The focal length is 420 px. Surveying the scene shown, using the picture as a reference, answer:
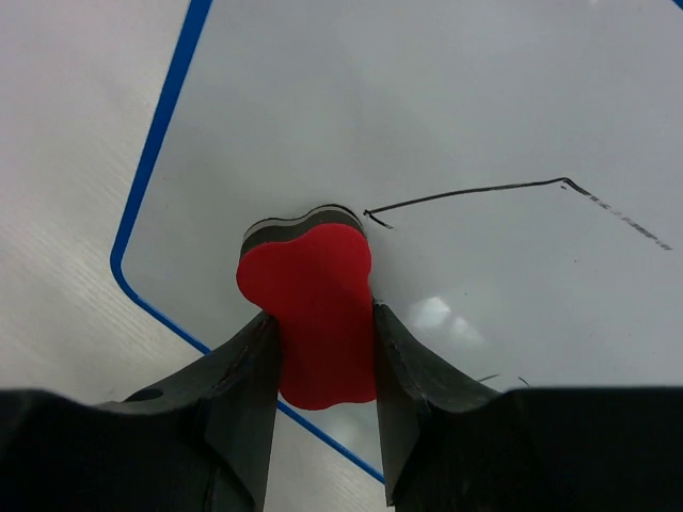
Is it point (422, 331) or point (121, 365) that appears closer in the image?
point (422, 331)

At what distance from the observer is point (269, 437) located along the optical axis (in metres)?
0.119

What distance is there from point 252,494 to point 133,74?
20.4 cm

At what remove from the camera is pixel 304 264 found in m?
0.119

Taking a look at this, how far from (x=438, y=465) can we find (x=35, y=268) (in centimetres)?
22.9

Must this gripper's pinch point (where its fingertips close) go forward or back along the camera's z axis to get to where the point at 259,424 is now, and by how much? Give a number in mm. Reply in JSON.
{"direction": "back", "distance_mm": 43}

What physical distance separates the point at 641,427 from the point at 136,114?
23.7 centimetres

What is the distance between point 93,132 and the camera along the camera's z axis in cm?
21.0

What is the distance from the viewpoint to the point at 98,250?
0.213 meters

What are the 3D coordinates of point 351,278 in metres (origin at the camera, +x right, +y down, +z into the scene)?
(0.002, 0.006, 0.122)

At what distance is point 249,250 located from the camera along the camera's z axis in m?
0.120

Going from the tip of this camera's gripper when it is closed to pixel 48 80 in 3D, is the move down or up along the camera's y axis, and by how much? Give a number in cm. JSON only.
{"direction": "up", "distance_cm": 10.8}

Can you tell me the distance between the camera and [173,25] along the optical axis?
21.1cm

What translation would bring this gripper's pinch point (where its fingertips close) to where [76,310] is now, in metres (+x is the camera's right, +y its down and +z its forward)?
(-0.131, 0.007, 0.064)

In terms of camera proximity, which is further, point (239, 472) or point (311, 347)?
point (311, 347)

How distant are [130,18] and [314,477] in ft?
0.849

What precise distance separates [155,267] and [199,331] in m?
0.039

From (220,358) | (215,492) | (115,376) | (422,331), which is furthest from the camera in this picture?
(115,376)

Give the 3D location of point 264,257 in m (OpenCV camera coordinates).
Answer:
(-0.022, 0.000, 0.118)

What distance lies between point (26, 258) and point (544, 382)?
244 millimetres

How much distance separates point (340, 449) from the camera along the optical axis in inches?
9.16

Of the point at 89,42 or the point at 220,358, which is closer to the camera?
the point at 220,358

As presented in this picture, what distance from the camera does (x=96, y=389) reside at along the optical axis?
8.50 inches

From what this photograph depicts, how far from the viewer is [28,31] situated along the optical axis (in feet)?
0.667

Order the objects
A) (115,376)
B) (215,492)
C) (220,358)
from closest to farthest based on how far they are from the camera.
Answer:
(215,492), (220,358), (115,376)

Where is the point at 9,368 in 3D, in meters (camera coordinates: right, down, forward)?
(-0.169, 0.055, 0.210)

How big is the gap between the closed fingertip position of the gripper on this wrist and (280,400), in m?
0.100
